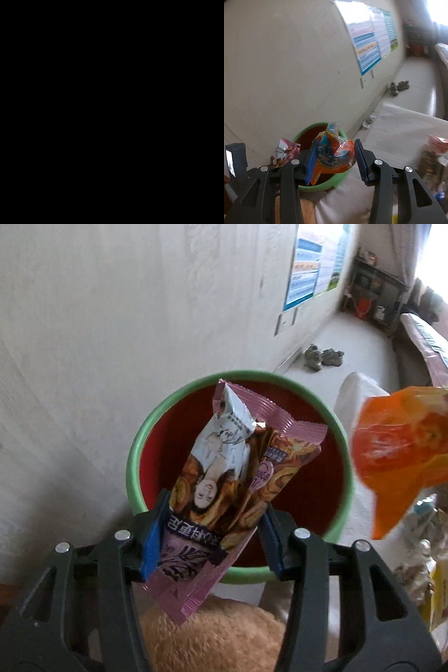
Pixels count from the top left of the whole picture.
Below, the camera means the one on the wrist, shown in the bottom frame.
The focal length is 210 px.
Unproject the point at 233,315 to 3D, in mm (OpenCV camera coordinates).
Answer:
(24, -285, 392)

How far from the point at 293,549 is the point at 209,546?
0.040m

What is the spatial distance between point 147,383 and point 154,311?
121 millimetres

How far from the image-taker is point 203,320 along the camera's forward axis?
1.092ft

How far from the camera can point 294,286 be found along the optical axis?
54.5cm

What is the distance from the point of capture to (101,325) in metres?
0.188

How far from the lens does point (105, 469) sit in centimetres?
34.0

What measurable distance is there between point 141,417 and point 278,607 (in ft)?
1.140

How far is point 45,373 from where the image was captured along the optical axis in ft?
0.524

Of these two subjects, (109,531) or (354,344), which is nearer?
(109,531)

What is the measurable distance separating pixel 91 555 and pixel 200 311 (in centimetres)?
37.2

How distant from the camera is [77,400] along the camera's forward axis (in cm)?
22.0

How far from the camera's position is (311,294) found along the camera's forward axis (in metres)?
0.733

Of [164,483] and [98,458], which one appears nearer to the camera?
[164,483]

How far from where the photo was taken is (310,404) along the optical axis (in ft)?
0.793

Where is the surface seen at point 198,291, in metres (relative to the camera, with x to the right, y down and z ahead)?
(-0.038, -0.254, 0.275)

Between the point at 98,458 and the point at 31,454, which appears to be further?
the point at 98,458
